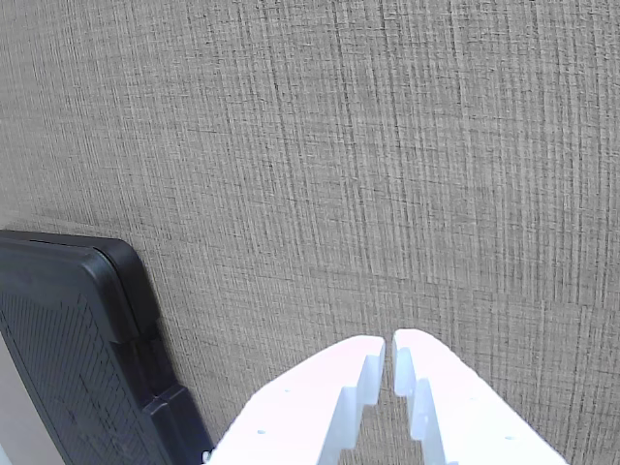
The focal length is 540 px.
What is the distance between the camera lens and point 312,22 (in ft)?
0.36

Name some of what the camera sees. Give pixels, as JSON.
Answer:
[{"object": "black case", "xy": [69, 340]}]
